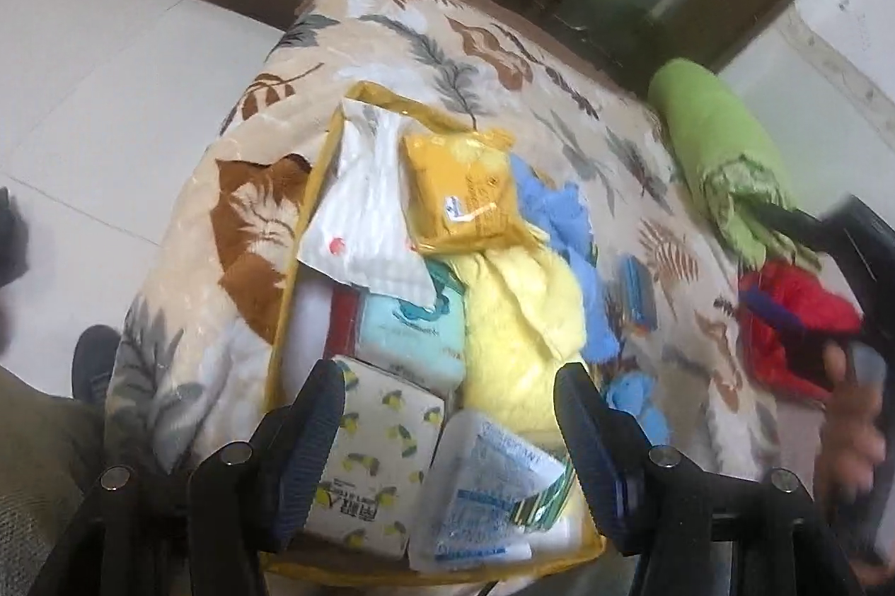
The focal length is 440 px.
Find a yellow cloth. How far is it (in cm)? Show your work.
Pixel: (525, 326)
Endpoints: (510, 247), (534, 443)
Span in pixels = √((534 - 510)² + (443 - 247)²) = 197 px
Real span ≈ 10.3 cm
Depth = focal length · real span / span in pixels = 440 · 10.3 / 197 = 23.0 cm
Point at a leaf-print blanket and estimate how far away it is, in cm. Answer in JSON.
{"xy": [199, 339], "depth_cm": 17.5}
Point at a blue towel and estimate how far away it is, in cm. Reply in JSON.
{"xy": [631, 389], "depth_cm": 29.3}
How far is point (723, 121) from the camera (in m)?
0.594
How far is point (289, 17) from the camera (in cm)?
100.1
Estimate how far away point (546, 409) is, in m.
0.210
